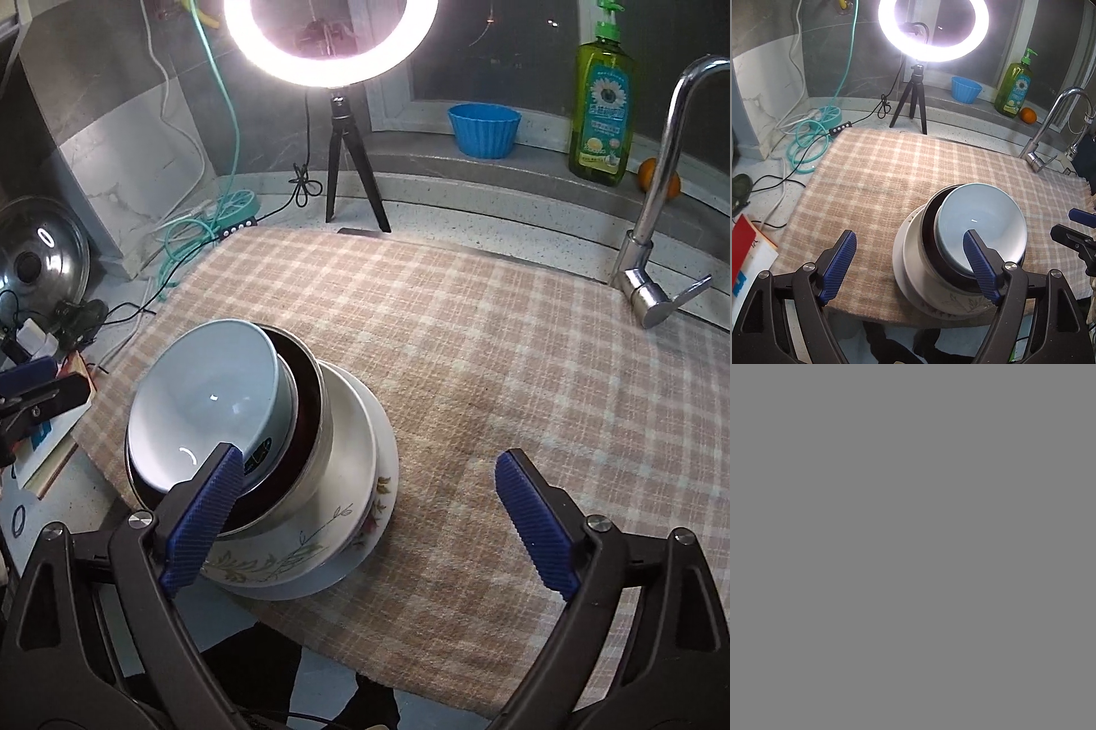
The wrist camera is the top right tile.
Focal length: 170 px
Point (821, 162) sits 32.0cm from the camera.
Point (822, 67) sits 41.7cm from the camera.
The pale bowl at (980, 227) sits 18.1cm from the camera.
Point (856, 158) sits 35.3cm from the camera.
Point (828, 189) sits 29.6cm from the camera.
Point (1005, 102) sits 47.8cm from the camera.
